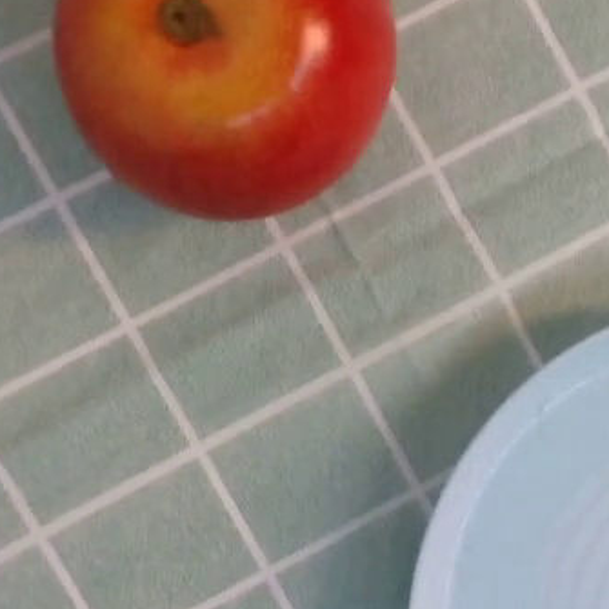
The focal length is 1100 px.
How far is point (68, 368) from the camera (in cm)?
29.5
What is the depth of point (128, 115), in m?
0.239
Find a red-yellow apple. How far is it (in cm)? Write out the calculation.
Pixel: (222, 49)
Edge pixels: (55, 61), (395, 61)
Apparent size = 395 - 55 = 340 px
Actual size ≈ 7.7 cm
Depth = focal length · actual size / apparent size = 1100 · 7.7 / 340 = 24.9 cm
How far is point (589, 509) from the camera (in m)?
0.306
